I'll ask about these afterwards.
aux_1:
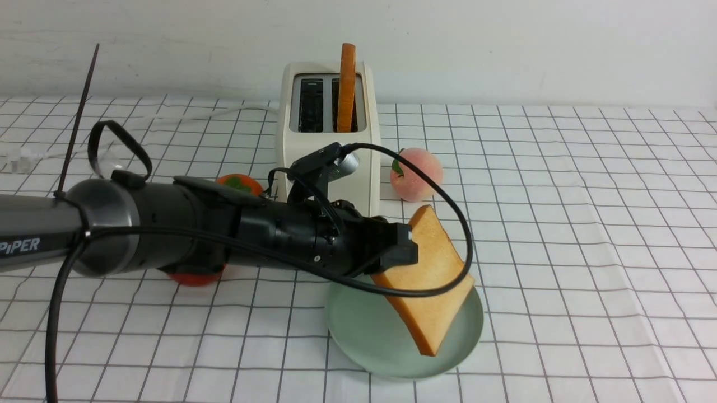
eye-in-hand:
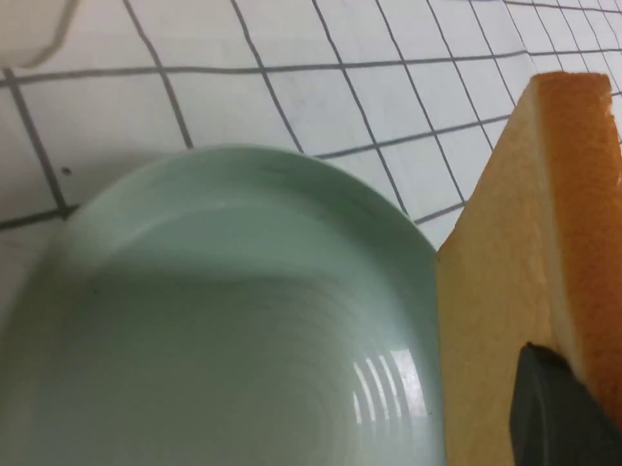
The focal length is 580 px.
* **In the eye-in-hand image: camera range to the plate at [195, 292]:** 0.18 m
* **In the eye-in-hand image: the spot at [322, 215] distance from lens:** 0.23 m
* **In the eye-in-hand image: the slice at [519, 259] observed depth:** 0.11 m
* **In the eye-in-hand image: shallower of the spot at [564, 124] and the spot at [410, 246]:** the spot at [564, 124]
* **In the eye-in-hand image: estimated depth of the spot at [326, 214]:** 0.23 m
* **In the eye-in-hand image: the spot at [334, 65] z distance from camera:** 0.27 m
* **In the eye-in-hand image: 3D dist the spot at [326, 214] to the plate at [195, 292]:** 0.07 m
